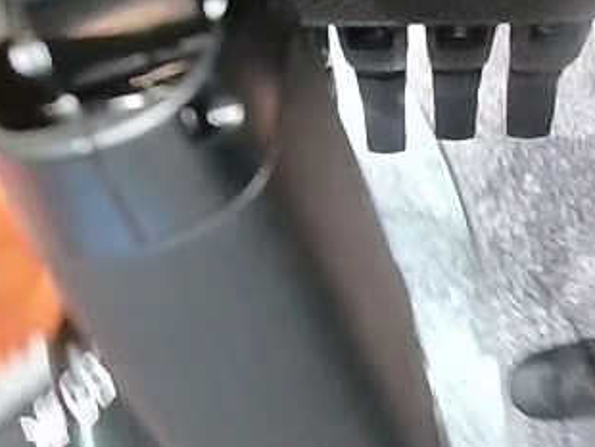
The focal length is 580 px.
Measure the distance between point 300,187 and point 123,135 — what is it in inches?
0.73

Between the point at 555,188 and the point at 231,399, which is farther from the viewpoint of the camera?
the point at 555,188

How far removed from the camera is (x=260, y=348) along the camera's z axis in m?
0.070

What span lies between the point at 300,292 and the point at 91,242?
0.87 inches

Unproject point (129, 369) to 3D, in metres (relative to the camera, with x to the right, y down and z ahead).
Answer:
(-0.019, 0.017, 0.072)

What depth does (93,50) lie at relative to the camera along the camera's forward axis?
0.193 feet

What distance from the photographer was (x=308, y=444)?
0.082 metres

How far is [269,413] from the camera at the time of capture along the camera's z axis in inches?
3.05

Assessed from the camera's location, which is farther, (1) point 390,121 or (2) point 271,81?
(1) point 390,121

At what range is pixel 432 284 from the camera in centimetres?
58.9

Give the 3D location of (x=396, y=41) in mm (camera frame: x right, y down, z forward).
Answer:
(21, -39, 119)

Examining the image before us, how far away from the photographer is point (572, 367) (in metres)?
0.526

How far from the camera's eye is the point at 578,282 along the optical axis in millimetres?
538

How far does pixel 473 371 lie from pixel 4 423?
0.394 metres

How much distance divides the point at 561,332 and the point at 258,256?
55.4 centimetres

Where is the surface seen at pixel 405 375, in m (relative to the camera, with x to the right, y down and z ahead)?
(0.016, 0.023, 0.088)

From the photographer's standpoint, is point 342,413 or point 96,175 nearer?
point 96,175

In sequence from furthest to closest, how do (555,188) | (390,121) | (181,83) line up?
(555,188) → (390,121) → (181,83)

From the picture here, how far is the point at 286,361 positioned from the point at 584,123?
0.571m

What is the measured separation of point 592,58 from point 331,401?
600 millimetres

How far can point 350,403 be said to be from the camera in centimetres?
8.0

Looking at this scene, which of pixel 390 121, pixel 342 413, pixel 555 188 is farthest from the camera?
pixel 555 188

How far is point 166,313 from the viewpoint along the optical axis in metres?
0.066
